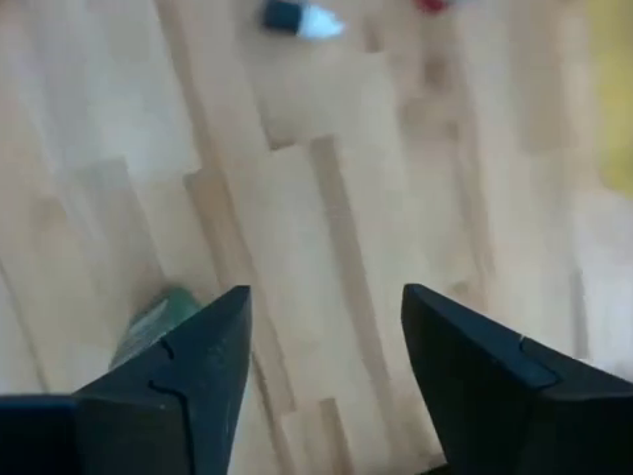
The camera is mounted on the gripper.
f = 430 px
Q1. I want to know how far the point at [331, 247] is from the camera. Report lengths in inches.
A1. I'd say 11.6 in.

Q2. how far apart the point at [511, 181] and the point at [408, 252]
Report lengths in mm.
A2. My estimate is 92 mm.

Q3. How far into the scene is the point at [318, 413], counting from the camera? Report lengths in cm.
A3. The depth is 31.8 cm.

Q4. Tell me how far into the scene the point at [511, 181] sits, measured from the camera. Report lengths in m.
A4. Maybe 0.317 m.

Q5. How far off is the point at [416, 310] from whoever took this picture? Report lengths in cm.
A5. Around 10.1 cm.

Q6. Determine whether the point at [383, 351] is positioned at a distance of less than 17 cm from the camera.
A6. nope

